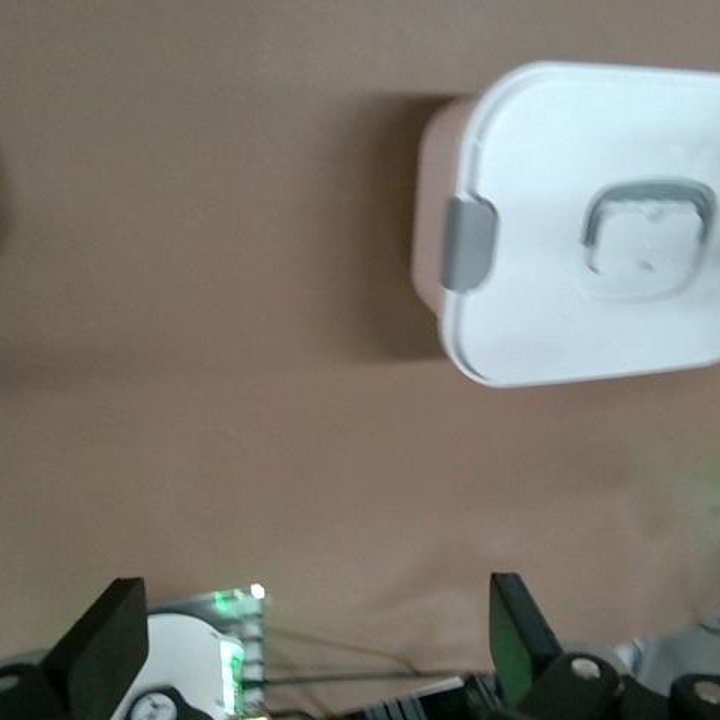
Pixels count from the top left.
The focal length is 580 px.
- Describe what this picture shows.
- A container with a white lid and grey clip sits on a plain brown surface, with black gripper fingers, cables and a device with a green light along the bottom edge.
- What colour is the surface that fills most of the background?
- The surface is brown.
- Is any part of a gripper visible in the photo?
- Yes, dark gripper fingers can be seen along the bottom edge.
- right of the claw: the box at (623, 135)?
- yes
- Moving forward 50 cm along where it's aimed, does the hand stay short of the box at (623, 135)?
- no
